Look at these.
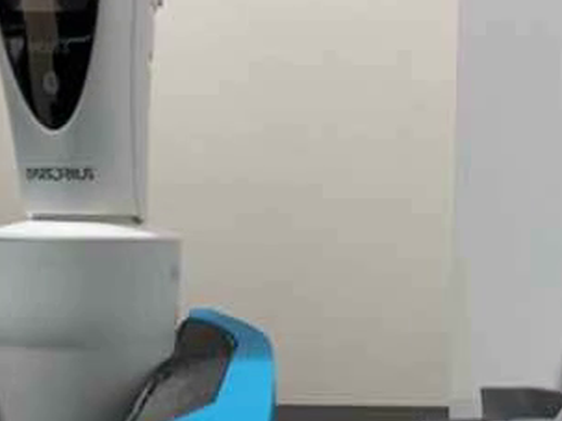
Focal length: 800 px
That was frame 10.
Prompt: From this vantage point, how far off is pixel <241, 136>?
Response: Its depth is about 0.903 m.

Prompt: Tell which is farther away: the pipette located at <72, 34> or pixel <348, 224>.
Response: That's pixel <348, 224>.

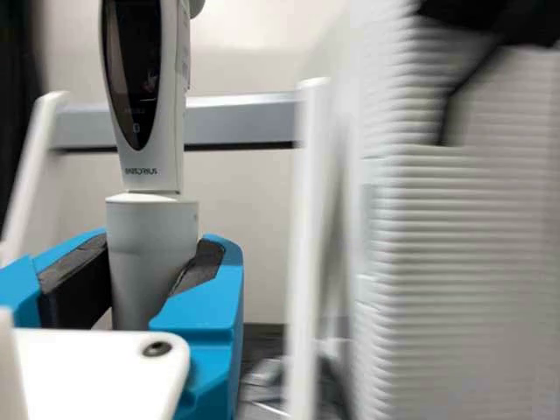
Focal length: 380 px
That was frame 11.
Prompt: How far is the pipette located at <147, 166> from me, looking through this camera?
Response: About 0.112 m.

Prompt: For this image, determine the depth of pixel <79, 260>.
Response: It's roughly 0.105 m from the lens.

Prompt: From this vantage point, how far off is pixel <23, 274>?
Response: Roughly 0.092 m.

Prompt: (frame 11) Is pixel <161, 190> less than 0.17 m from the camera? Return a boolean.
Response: true

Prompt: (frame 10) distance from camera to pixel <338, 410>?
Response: Roughly 0.751 m from the viewpoint.

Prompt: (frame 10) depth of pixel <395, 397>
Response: 0.858 m, roughly.

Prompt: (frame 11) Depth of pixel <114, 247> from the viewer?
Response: The depth is 0.109 m.

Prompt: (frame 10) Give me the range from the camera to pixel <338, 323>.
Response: Estimated at 0.874 m.

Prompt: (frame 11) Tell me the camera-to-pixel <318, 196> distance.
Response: Maybe 0.318 m.

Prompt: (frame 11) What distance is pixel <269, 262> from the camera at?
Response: Close to 0.963 m.

